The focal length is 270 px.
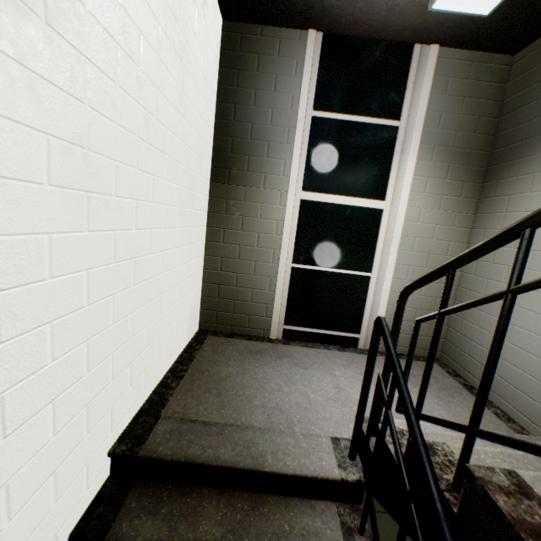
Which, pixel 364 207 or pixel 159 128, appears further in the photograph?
pixel 364 207

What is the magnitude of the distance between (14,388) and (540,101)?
406 cm

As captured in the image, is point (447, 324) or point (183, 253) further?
point (447, 324)

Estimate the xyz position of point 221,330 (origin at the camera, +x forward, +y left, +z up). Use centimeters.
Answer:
(334, 61, -74)

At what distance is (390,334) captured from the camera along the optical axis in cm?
142

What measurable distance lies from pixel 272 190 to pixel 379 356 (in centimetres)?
229

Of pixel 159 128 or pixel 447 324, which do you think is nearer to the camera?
pixel 159 128

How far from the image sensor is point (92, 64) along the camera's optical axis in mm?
1075

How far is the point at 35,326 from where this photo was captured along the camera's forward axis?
37.6 inches

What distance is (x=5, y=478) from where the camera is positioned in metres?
0.91

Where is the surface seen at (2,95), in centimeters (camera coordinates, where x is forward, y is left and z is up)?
(75, 75, 49)

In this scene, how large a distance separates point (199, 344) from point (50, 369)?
76.6 inches

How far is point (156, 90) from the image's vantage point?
1.61 metres

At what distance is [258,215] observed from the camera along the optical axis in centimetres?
310

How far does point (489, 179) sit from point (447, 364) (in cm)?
212

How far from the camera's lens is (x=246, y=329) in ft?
10.9

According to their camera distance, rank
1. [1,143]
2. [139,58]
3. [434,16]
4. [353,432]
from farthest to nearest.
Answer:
1. [434,16]
2. [353,432]
3. [139,58]
4. [1,143]

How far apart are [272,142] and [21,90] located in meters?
2.44

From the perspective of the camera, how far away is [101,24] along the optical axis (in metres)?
1.10

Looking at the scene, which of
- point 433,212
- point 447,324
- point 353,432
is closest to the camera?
point 353,432

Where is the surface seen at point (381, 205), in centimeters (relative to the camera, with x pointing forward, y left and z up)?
(320, -132, 77)

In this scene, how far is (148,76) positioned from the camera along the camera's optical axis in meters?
1.50

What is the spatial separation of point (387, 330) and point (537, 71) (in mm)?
3005
